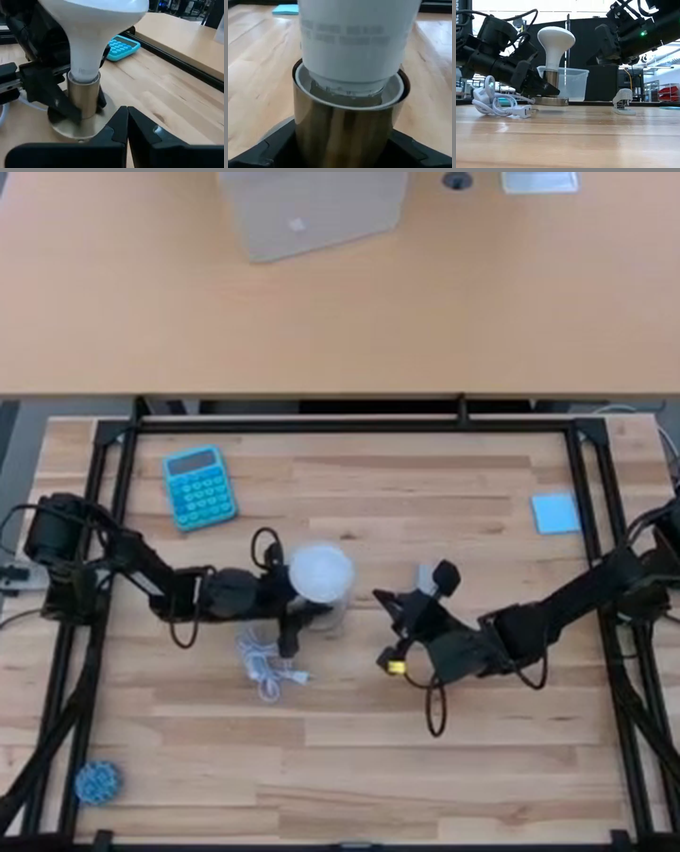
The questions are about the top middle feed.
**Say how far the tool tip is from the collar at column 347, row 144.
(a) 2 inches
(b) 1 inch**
a

